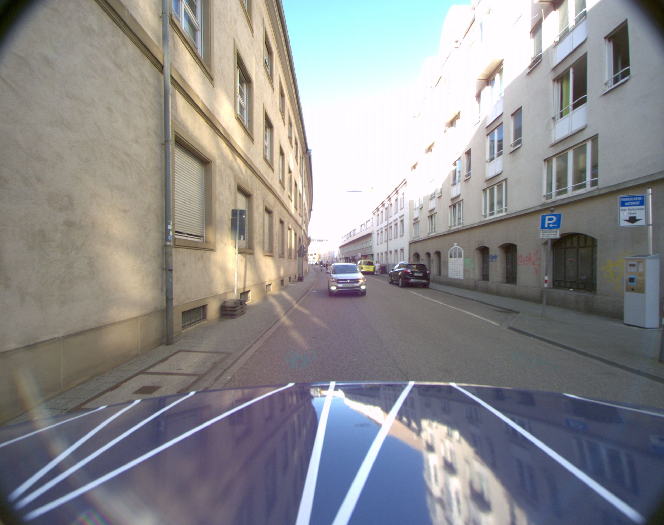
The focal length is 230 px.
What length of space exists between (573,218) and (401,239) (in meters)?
18.2

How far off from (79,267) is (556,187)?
12180 mm

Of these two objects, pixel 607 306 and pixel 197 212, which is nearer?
pixel 197 212

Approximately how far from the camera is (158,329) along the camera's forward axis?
13.5 ft

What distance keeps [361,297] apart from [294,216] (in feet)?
32.0

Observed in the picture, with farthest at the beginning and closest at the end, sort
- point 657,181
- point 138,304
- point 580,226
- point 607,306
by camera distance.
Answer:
point 580,226
point 607,306
point 657,181
point 138,304

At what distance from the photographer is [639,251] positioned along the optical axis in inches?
222

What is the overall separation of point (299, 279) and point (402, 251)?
42.3 ft

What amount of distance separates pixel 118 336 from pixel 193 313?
177cm

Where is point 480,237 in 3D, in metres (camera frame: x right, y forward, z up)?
(7.54, 11.91, 1.42)

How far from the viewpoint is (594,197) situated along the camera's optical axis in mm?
6634

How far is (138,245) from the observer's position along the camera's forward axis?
3743 mm

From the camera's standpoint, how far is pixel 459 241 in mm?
13956

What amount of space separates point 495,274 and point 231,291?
1125cm

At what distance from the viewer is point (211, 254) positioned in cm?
585

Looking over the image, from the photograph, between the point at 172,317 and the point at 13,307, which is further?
the point at 172,317

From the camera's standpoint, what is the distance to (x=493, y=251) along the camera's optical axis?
1099 centimetres

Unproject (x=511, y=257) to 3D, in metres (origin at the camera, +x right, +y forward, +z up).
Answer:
(7.94, 10.39, 0.34)

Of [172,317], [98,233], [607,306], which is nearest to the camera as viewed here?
[98,233]

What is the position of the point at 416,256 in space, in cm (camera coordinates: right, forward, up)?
(782, 2190, 82)

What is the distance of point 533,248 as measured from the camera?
875 cm

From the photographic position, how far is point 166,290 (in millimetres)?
4154

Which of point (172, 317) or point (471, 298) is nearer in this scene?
point (172, 317)
